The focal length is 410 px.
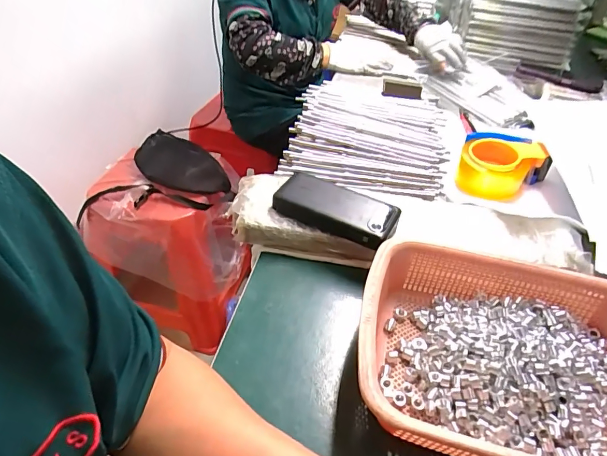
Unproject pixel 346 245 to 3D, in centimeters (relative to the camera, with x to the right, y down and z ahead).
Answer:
(5.4, 2.3, 51.5)

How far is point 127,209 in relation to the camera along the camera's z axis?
0.917 meters

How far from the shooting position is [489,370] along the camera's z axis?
14.95 inches

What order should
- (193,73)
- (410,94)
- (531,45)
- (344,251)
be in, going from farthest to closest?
(193,73) > (531,45) > (410,94) > (344,251)

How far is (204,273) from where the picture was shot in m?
1.038

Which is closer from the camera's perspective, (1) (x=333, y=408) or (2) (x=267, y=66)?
(1) (x=333, y=408)

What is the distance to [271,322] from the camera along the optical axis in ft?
1.484

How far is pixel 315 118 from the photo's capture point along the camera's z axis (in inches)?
25.91

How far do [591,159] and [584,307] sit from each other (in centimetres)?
31.1

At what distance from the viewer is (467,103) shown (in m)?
0.874

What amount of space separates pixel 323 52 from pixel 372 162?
0.431m

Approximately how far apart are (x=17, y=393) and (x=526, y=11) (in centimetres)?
113.4

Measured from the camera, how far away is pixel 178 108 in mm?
1164

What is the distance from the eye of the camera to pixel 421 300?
1.581 ft

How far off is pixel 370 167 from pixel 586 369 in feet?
1.162

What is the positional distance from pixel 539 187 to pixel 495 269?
0.297 metres

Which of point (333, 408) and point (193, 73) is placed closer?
point (333, 408)

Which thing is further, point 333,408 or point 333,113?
point 333,113

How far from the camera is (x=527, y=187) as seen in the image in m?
0.654

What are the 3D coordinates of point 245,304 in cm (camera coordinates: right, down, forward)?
(-6.5, 8.7, 46.0)

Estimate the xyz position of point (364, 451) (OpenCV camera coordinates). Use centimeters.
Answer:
(5.6, 20.5, 37.6)

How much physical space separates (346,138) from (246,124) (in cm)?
58.9

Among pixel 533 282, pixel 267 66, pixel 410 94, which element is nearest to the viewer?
pixel 533 282
